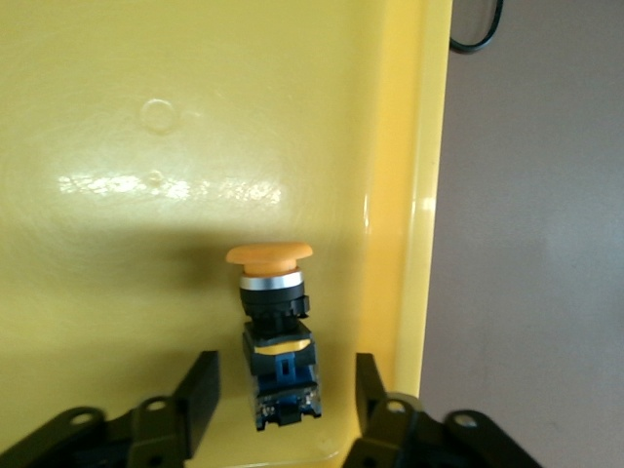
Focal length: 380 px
**How far into the scene is the surface at x=415, y=362, counting from the camera? Use cm.**
18.8

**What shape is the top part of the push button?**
Like a mushroom cap

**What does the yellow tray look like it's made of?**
Shiny plastic

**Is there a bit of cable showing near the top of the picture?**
Yes, a dark one

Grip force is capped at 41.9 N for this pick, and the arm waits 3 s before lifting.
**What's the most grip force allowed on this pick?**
41.9 N

**I'd like the distance from the camera to the surface at x=475, y=408. Use cm.**
23.5

**depth of the orange button seen at x=275, y=331
Use cm.**
16.5

